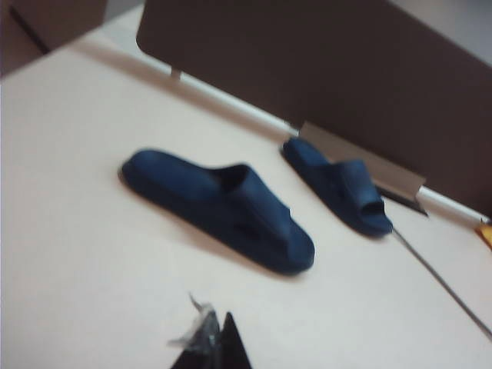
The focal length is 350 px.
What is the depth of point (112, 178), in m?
0.445
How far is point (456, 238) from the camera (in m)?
0.838
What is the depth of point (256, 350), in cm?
34.6
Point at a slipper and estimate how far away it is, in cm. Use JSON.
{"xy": [226, 201], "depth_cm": 42.5}
